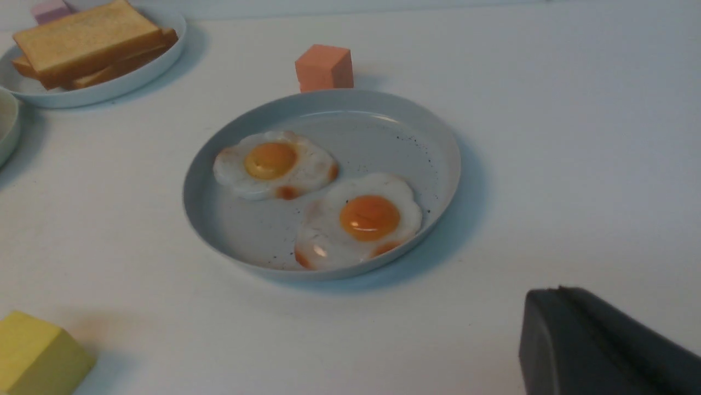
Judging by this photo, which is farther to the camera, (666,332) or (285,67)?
(285,67)

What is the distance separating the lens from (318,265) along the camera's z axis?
0.29 metres

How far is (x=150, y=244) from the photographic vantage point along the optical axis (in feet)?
1.07

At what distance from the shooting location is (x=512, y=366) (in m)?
0.24

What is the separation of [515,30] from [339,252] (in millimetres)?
317

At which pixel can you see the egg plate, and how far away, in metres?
(383, 127), 0.383 metres

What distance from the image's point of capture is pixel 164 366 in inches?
10.29

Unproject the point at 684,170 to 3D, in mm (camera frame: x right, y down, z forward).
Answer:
(210, -23, 323)

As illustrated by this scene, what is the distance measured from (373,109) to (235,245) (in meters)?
0.16

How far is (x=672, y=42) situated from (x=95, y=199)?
49.3cm

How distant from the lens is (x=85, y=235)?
0.34 meters

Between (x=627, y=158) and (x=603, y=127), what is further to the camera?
(x=603, y=127)

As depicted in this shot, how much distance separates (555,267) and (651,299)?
4.9 cm

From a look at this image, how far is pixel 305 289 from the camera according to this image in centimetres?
28.7

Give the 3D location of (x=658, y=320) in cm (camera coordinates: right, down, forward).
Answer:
(14.9, 5.7, 25.0)

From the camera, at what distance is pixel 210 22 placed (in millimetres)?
572

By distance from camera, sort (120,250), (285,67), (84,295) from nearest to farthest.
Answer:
(84,295) → (120,250) → (285,67)

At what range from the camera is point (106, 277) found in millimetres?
309
